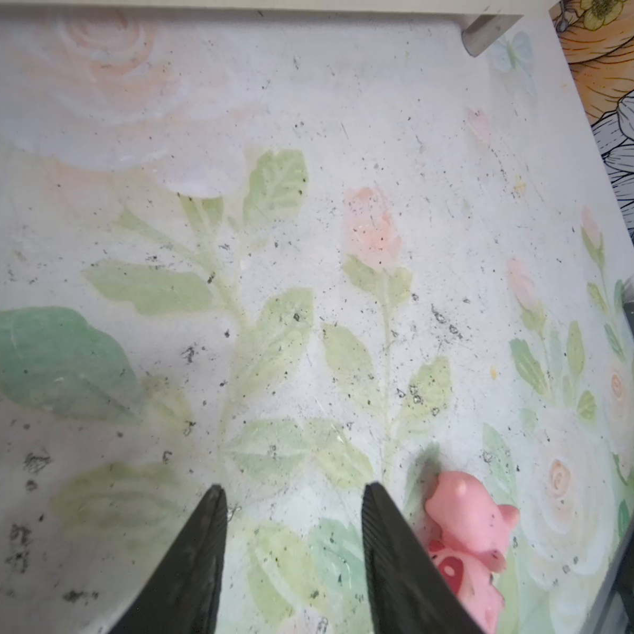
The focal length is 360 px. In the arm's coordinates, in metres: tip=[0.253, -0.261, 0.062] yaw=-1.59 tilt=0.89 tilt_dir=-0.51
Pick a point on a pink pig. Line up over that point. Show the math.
Pink pig: at (476, 522)
Spot straight below the gripper: (225, 482)
Gap right in the image ≈ 0.116 m
Gap up in the image ≈ -0.023 m
Image right, in the arm's axes = (cos(yaw), sin(yaw)) = (cos(-1.59), sin(-1.59)) = (-0.019, -1.000)
Image up, in the arm's axes = (-sin(yaw), cos(yaw)) = (1.000, -0.019)
Move = gap right * image right + gap up * image up = 0.116 * (-0.019, -1.000) + (-0.023) * (1.000, -0.019) = (-0.025, -0.116) m
Target = tip + move = (0.253, -0.261) + (-0.025, -0.116) = (0.228, -0.377) m
Length of the move = sqrt((-0.025)^2 + (-0.116)^2) = 0.119 m
Lined up already (within 0.02 m)? 0.119 >= 0.02, so no
